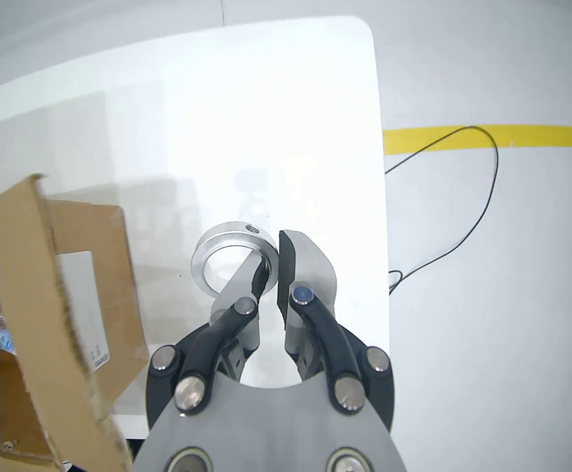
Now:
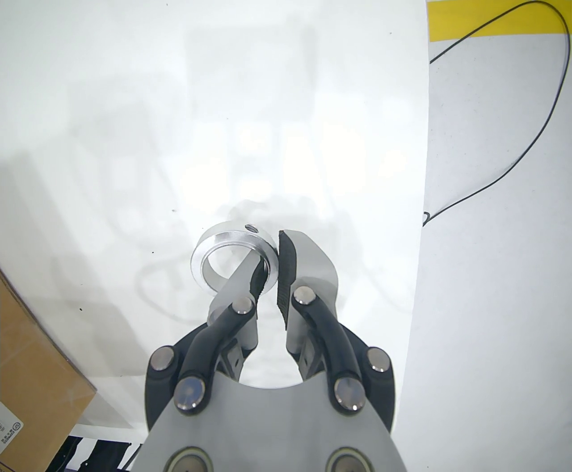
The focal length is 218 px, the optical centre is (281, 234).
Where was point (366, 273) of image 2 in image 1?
[359, 258]
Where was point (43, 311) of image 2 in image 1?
[146, 275]
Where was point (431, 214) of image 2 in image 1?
[402, 275]
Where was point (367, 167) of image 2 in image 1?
[358, 203]
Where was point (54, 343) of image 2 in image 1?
[136, 307]
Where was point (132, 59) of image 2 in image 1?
[267, 149]
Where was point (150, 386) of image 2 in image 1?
on the gripper
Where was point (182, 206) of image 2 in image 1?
[271, 213]
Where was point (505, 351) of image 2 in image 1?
[486, 418]
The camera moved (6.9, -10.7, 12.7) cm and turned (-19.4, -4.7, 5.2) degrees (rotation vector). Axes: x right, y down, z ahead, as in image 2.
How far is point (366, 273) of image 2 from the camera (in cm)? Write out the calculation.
Match in image 1: (359, 258)
Lens distortion: small
With the camera's turn undone = (359, 258) rotated by (19.4, 4.7, -5.2) degrees = (381, 174)
Parallax in y = 174 - 273 = -99 px
Pixels from centre = 174 - 234 = -60 px
Depth = (focal length * move down - pixels from centre * move ahead) / parallax = (218 * (-10.7) - (-60) * 12.7) / (-99) = (-2332.6 - (-762)) / (-99) = -1570.6 / (-99) = 15.9 cm
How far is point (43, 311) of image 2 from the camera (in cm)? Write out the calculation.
Match in image 1: (146, 275)
Lens distortion: too large to triangulate
Depth: about 19.8 cm
